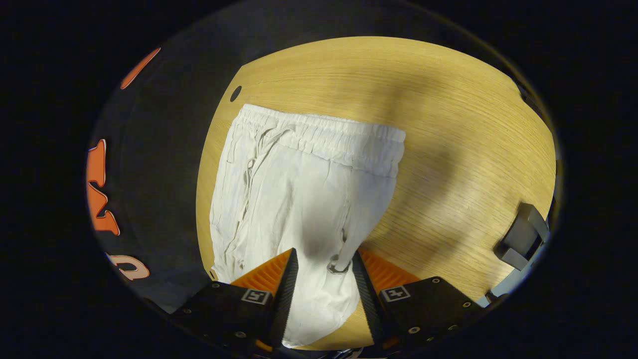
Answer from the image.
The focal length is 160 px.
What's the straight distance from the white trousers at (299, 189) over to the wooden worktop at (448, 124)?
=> 156 millimetres
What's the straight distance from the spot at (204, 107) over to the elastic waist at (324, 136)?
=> 494 millimetres
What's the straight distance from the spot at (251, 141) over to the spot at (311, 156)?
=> 121 millimetres
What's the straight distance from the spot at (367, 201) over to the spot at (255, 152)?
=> 167 millimetres
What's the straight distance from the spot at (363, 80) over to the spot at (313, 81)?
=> 73 millimetres
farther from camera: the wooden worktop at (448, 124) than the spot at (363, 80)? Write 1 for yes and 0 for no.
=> 0
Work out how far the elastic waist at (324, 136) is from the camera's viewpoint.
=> 147 millimetres
